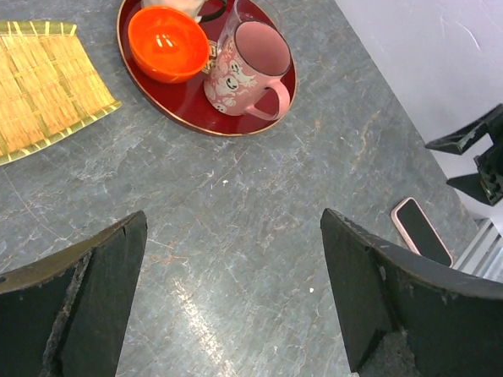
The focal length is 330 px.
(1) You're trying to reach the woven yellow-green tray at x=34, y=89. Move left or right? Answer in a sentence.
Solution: Relative to the gripper, the woven yellow-green tray at x=34, y=89 is on the left.
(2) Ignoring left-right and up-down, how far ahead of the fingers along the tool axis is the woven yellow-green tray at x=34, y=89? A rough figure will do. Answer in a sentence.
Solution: Ignoring sideways offset, the woven yellow-green tray at x=34, y=89 is ahead of the fingertips along the tool axis by 25 centimeters.
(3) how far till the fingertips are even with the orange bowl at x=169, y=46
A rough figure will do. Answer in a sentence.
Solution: The forward offset of the orange bowl at x=169, y=46 from the gripper's fingertips along the tool axis is 36 centimeters.
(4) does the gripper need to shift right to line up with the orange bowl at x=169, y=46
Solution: no
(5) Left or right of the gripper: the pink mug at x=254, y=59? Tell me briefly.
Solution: The pink mug at x=254, y=59 lies to the gripper's right.
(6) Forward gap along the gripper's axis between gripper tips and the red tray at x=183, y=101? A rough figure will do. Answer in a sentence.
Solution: Only counting the approach direction, the red tray at x=183, y=101 is forward of the fingertip plane by 31 centimeters.
